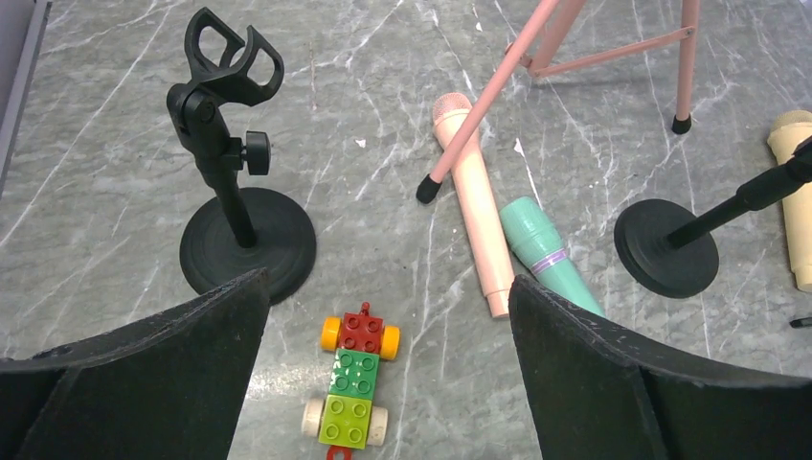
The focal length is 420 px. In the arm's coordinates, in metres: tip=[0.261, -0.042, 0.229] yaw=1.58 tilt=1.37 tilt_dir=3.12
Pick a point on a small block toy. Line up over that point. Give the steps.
Small block toy: at (353, 368)
Going straight down, the gripper lands at: (360, 364)
Error right in the image ≈ -0.005 m
Error up in the image ≈ -0.003 m
Image right, in the arm's axes = (cos(yaw), sin(yaw)) = (cos(1.58), sin(1.58)) = (-0.009, 1.000)
Image up, in the arm's axes = (-sin(yaw), cos(yaw)) = (-1.000, -0.009)
Move = error right · image right + error up · image up = -0.005 · (-0.009, 1.000) + (-0.003) · (-1.000, -0.009) = (0.003, -0.005) m
New position = tip + move = (0.261, -0.042) + (0.003, -0.005) = (0.264, -0.047) m
Length of the move = √(0.003² + (-0.005)²) = 0.006 m
Lined up to begin with (within 0.02 m)? 0.006 < 0.02, so yes
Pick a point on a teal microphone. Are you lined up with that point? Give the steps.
Teal microphone: at (531, 235)
Going straight down, the gripper lands at: (360, 364)
Error right in the image ≈ 0.149 m
Error up in the image ≈ 0.121 m
Image right, in the arm's axes = (cos(yaw), sin(yaw)) = (cos(1.58), sin(1.58)) = (-0.009, 1.000)
Image up, in the arm's axes = (-sin(yaw), cos(yaw)) = (-1.000, -0.009)
Move = error right · image right + error up · image up = 0.149 · (-0.009, 1.000) + 0.121 · (-1.000, -0.009) = (-0.122, 0.148) m
New position = tip + move = (0.261, -0.042) + (-0.122, 0.148) = (0.139, 0.106) m
Length of the move = √((-0.122)² + 0.148²) = 0.192 m
Lined up (within 0.02 m)? 0.192 ≥ 0.02, so no
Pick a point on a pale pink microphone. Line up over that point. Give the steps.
Pale pink microphone: at (452, 105)
Going straight down, the gripper lands at: (360, 364)
Error right in the image ≈ 0.077 m
Error up in the image ≈ 0.255 m
Image right, in the arm's axes = (cos(yaw), sin(yaw)) = (cos(1.58), sin(1.58)) = (-0.009, 1.000)
Image up, in the arm's axes = (-sin(yaw), cos(yaw)) = (-1.000, -0.009)
Move = error right · image right + error up · image up = 0.077 · (-0.009, 1.000) + 0.255 · (-1.000, -0.009) = (-0.256, 0.075) m
New position = tip + move = (0.261, -0.042) + (-0.256, 0.075) = (0.005, 0.033) m
Length of the move = √((-0.256)² + 0.075²) = 0.267 m
Lined up to begin with (within 0.02 m)? 0.267 ≥ 0.02, so no
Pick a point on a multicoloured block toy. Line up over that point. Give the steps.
Multicoloured block toy: at (342, 421)
Going straight down, the gripper lands at: (360, 364)
Error right in the image ≈ -0.010 m
Error up in the image ≈ -0.038 m
Image right, in the arm's axes = (cos(yaw), sin(yaw)) = (cos(1.58), sin(1.58)) = (-0.009, 1.000)
Image up, in the arm's axes = (-sin(yaw), cos(yaw)) = (-1.000, -0.009)
Move = error right · image right + error up · image up = -0.010 · (-0.009, 1.000) + (-0.038) · (-1.000, -0.009) = (0.038, -0.010) m
New position = tip + move = (0.261, -0.042) + (0.038, -0.010) = (0.299, -0.052) m
Length of the move = √(0.038² + (-0.010)²) = 0.039 m
Lined up to begin with (within 0.02 m)? 0.039 ≥ 0.02, so no
